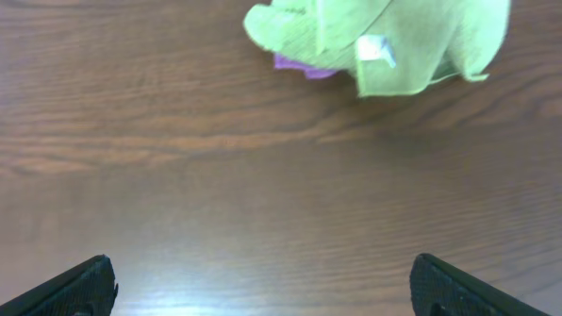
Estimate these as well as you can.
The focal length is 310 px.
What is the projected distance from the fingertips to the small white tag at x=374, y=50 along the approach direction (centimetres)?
23.1 cm

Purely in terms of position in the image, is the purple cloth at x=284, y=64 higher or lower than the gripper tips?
Higher

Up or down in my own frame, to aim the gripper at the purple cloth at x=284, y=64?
Up

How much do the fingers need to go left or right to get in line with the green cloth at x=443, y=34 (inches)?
6.5 in to the right

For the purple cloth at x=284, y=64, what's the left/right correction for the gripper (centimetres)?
2.7 cm to the right

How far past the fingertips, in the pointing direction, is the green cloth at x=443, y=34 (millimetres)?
225 mm

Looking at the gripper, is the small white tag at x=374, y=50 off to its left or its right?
Right

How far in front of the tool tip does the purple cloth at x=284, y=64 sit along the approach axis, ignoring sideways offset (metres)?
0.271 m

